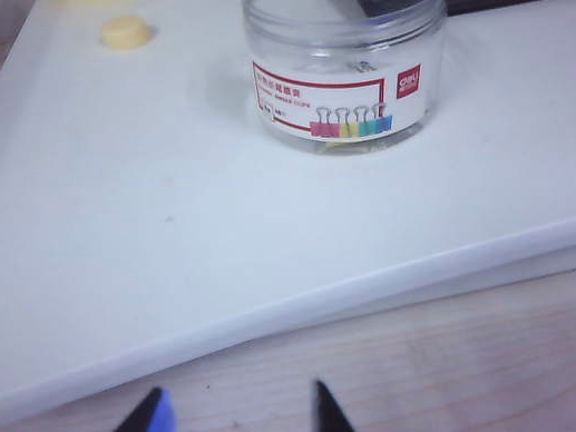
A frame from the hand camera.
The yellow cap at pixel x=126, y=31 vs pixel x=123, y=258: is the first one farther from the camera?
yes
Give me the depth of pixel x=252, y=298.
19.7 cm
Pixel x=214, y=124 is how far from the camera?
28.7 cm
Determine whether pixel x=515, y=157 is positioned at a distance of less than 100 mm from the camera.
no
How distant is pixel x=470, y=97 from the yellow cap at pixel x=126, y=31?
24.4 cm
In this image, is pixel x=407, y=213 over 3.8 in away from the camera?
yes
